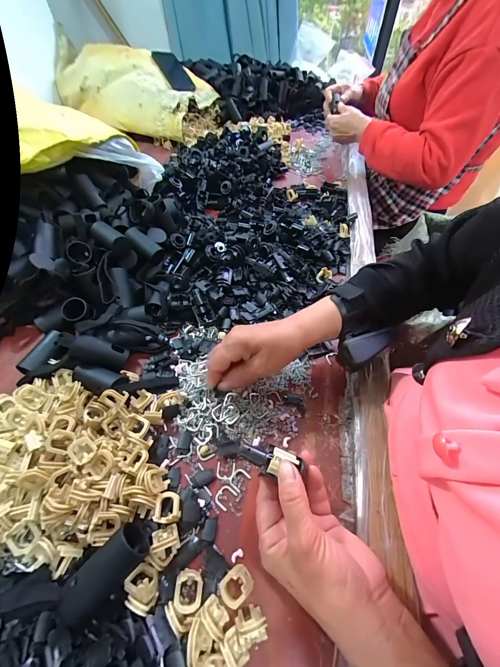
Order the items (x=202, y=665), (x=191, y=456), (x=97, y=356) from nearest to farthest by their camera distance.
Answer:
1. (x=202, y=665)
2. (x=191, y=456)
3. (x=97, y=356)

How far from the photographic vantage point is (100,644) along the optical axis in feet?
0.64

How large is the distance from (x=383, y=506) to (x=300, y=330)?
0.18m

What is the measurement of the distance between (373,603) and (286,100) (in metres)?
1.23

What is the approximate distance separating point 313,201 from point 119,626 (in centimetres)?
69.3

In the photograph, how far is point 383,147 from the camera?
0.60 metres

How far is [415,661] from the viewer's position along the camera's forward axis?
159 mm

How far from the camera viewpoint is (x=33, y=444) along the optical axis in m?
0.27

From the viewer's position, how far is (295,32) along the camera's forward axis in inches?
50.00

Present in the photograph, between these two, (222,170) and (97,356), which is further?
(222,170)

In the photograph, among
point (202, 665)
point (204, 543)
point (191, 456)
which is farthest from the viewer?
point (191, 456)

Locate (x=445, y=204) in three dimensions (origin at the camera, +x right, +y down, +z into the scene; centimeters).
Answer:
(49.4, -32.6, 70.0)

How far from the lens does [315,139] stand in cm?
87.0

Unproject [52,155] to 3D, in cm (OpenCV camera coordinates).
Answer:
(-31.0, -27.8, 43.4)

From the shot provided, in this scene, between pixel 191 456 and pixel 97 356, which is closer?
pixel 191 456

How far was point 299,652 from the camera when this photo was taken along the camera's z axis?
20.8cm

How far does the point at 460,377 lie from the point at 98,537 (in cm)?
30.4

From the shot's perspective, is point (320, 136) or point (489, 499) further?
point (320, 136)

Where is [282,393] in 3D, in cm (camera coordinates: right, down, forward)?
(4.0, 7.4, 34.1)

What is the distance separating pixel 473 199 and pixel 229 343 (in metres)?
1.47

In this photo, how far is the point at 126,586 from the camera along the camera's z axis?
0.22 meters

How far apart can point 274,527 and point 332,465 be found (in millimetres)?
102

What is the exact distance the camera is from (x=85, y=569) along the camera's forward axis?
21.2 cm
